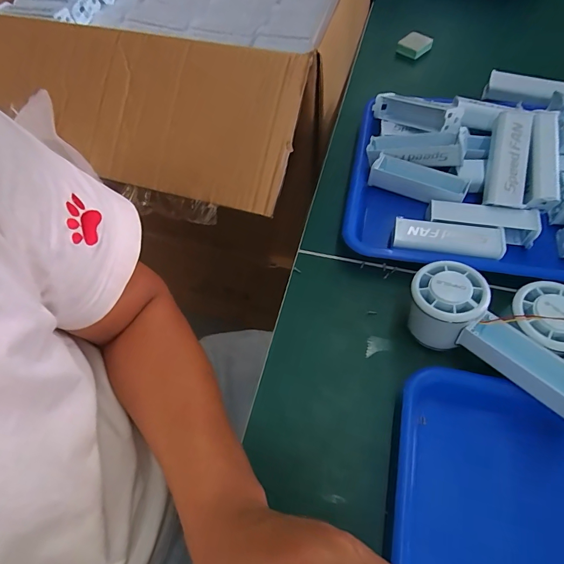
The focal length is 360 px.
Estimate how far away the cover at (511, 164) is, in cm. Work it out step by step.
Edge pixels: (514, 109), (502, 207)
Real size ≈ 9.9 cm
Size in the image = sqrt((514 - 502)^2 + (207 - 109)^2) = 99 px
Distance from the camera = focal length * real size / size in the image = 360 * 9.9 / 99 = 36.0 cm
